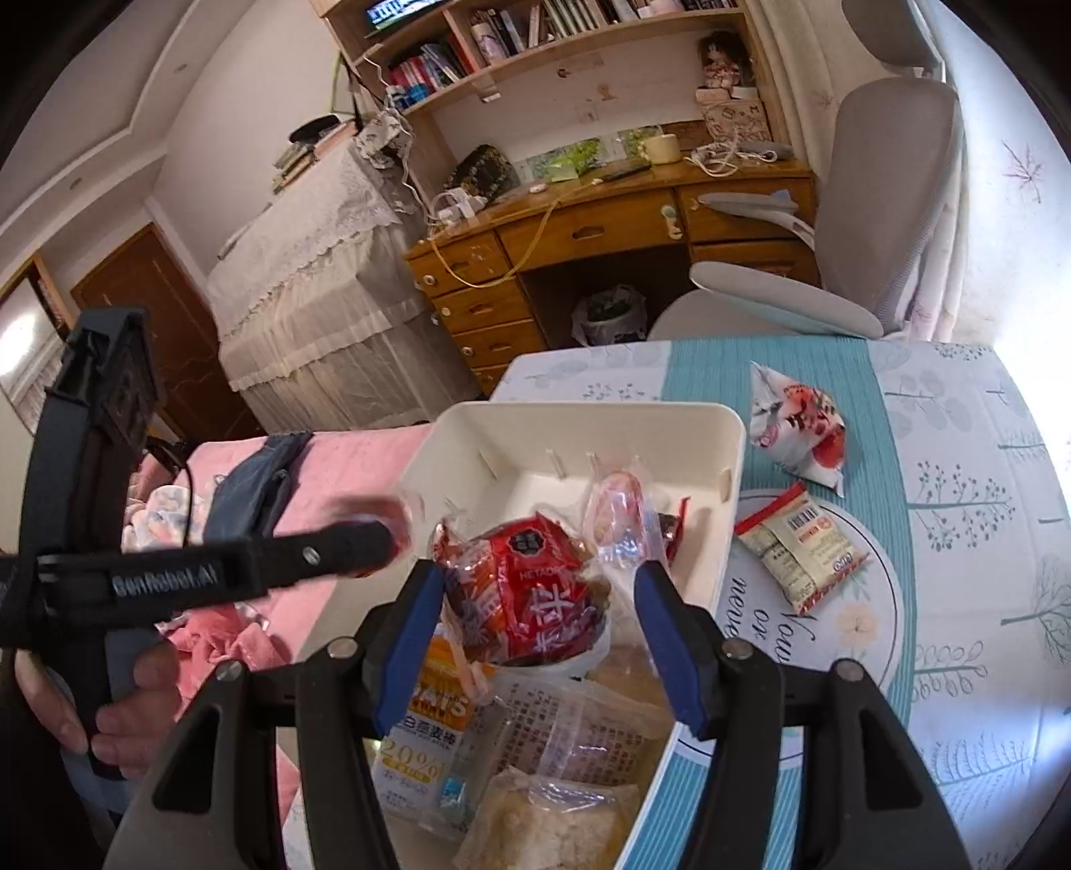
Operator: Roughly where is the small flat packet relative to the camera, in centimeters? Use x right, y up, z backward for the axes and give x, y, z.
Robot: (18.1, -5.8, -23.1)
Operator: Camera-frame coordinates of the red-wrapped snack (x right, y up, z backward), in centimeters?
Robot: (0.0, -3.9, -11.2)
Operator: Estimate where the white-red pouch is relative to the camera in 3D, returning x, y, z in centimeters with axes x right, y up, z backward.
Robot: (18.3, 2.2, -24.2)
